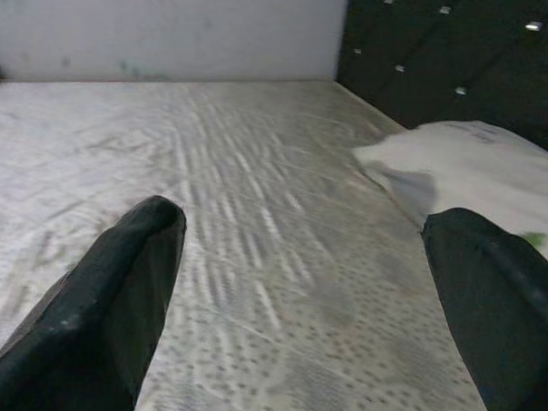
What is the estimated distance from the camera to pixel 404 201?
790mm

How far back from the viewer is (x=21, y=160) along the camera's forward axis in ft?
2.786

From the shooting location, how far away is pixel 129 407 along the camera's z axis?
0.075 m

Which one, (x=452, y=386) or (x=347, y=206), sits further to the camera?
(x=347, y=206)

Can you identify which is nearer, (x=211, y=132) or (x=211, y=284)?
(x=211, y=284)

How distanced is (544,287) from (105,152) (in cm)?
97.4

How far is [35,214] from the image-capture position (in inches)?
27.13

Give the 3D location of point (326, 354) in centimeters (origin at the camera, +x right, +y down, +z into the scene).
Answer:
(7.0, 20.0, 49.7)

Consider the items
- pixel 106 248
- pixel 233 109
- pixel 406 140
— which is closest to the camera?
pixel 106 248

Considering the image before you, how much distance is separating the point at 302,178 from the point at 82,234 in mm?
484

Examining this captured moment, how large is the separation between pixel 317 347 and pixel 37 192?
631mm

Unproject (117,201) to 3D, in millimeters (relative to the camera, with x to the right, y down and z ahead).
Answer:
(-315, -7, 741)

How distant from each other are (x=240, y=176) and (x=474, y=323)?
2.624 ft

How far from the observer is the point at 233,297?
22.19 inches

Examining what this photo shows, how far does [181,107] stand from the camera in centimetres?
120.2

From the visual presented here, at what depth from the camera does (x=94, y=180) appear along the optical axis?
2.627 ft

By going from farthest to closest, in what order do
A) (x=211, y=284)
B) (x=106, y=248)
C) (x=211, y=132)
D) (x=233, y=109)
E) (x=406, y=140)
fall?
(x=233, y=109), (x=211, y=132), (x=406, y=140), (x=211, y=284), (x=106, y=248)

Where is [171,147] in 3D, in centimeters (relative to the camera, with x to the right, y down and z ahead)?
(-26.7, -15.2, 96.0)

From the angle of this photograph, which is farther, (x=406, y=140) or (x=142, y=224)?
(x=406, y=140)

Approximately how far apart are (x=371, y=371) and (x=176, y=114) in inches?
36.91

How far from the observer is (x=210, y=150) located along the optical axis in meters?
0.964

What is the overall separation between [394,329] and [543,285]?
51.9cm

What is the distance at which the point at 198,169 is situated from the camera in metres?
0.878
